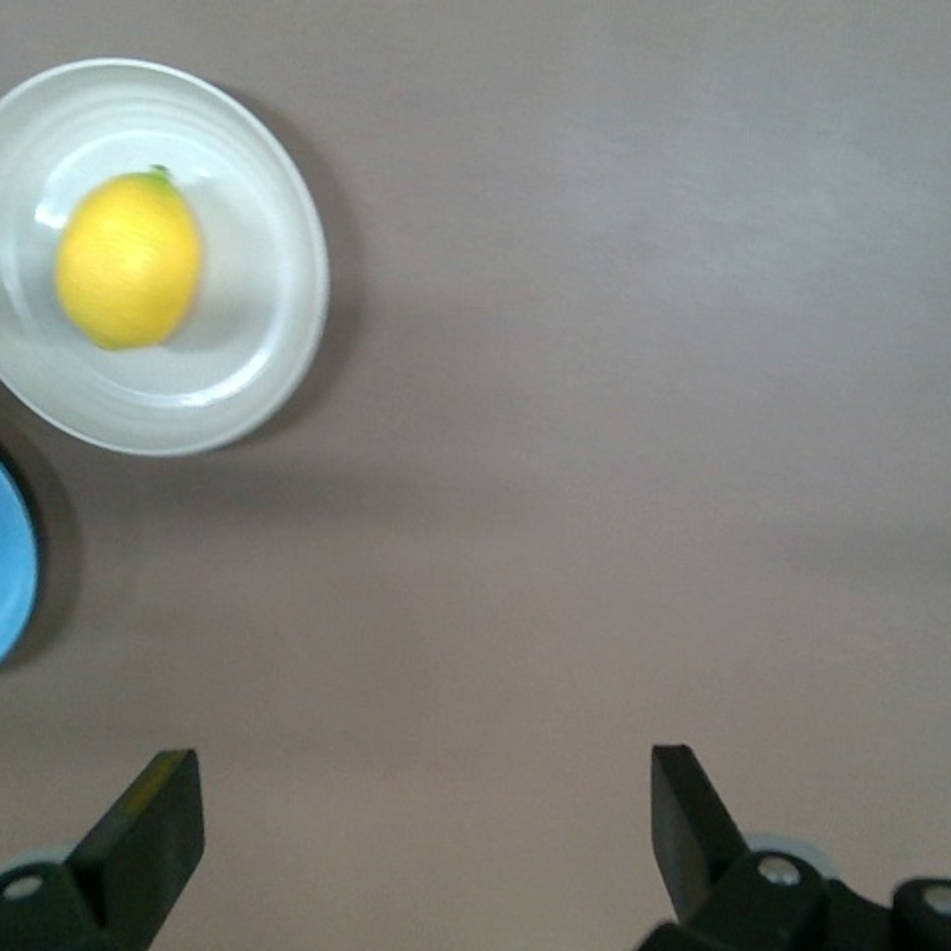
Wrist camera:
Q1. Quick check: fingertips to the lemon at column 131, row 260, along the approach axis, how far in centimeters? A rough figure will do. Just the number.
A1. 19

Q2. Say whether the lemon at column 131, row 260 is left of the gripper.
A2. yes

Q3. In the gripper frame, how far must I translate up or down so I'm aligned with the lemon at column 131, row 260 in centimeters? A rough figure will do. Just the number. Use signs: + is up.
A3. +14

